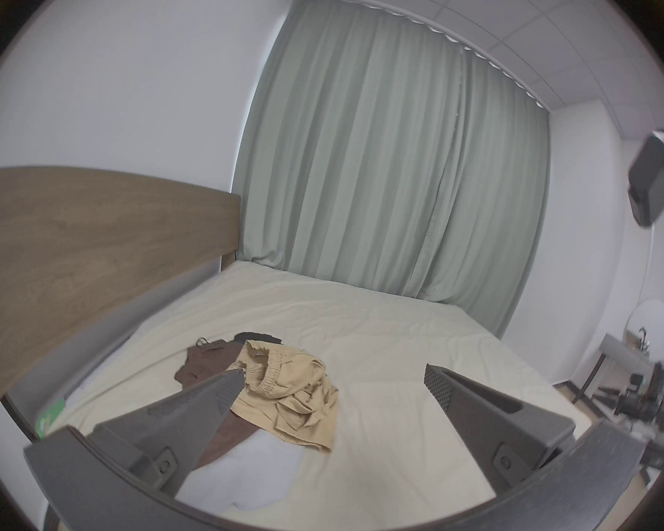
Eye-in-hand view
Now find how far the point at (327, 172) is from the point at (315, 227). Measure in m. A rough figure will do. ~0.4m
Now find how far the point at (428, 155) is from the point at (435, 122). Measure in m. A rough figure will do. ~0.3m
Now find how far the point at (335, 221) is from the point at (187, 267). Measure in m. A rough figure will do. ~1.0m
How much distance separates the camera from the point at (315, 227), in m? A rough figure will do. ~1.4m
